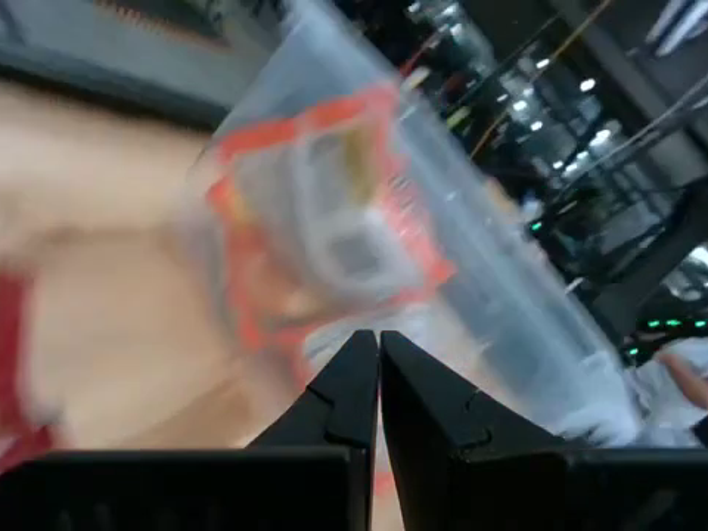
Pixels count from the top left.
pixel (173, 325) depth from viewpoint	25 centimeters
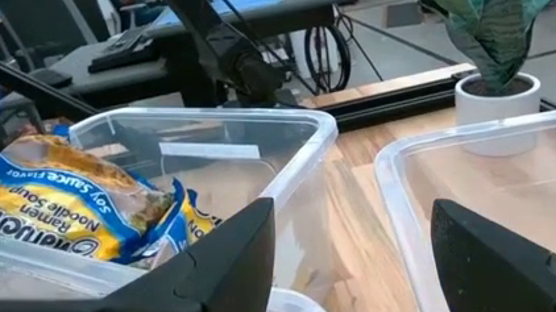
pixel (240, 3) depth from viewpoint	100 centimeters
